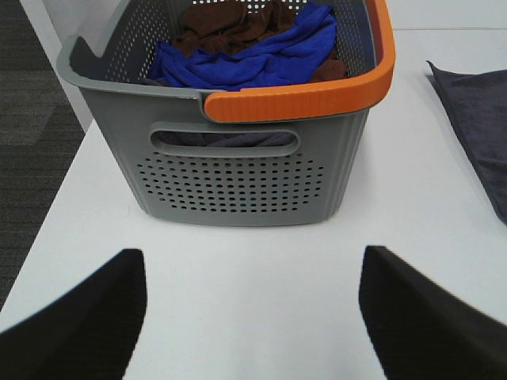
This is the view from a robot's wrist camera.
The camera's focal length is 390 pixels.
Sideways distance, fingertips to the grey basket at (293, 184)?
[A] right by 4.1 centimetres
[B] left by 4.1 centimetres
[A]
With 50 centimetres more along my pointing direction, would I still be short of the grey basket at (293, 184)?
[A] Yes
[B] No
[B]
